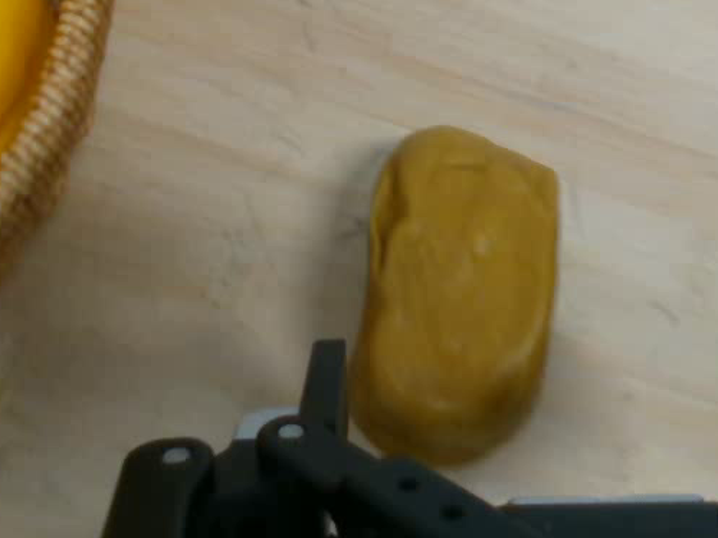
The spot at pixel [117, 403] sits 23.4 cm from the camera.
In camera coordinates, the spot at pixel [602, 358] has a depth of 24.4 cm.
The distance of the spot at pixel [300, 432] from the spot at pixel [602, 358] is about 13.3 cm.
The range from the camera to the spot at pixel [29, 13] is 20.6 cm.
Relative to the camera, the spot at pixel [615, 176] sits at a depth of 25.8 cm.
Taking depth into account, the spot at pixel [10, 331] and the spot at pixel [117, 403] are 3.4 cm apart.
